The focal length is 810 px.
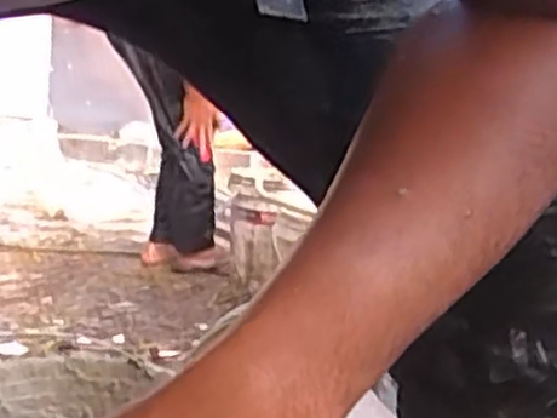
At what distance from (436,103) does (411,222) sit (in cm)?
5.8

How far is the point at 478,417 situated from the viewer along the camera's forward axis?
0.409 m

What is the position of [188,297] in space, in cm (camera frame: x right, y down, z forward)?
(-24.6, 25.0, 235.1)

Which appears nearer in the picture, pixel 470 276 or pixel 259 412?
pixel 259 412

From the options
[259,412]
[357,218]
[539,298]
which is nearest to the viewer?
[259,412]

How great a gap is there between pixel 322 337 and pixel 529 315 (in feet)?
0.496

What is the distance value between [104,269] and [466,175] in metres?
2.366

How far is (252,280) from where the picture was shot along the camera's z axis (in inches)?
92.04

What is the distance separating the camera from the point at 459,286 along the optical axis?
1.025 feet

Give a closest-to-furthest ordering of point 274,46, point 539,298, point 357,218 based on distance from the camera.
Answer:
1. point 357,218
2. point 539,298
3. point 274,46

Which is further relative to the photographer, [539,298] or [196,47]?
[196,47]

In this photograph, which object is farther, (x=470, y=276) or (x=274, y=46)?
(x=274, y=46)

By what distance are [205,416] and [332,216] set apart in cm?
9.1

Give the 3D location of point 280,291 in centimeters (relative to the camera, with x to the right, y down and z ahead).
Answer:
(0.1, 2.9, 29.1)

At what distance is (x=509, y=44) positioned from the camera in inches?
12.55

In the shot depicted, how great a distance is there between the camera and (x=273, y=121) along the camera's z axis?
487 mm

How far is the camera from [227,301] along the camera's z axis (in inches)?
92.45

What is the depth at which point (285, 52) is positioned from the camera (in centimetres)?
46.6

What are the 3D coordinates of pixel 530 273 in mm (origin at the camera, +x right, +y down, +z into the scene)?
(123, 31, 382)

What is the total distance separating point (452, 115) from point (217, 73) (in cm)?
21.4

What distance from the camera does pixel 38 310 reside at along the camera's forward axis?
213.8 cm

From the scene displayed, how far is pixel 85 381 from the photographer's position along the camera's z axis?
1157 millimetres

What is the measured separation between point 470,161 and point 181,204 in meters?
2.341
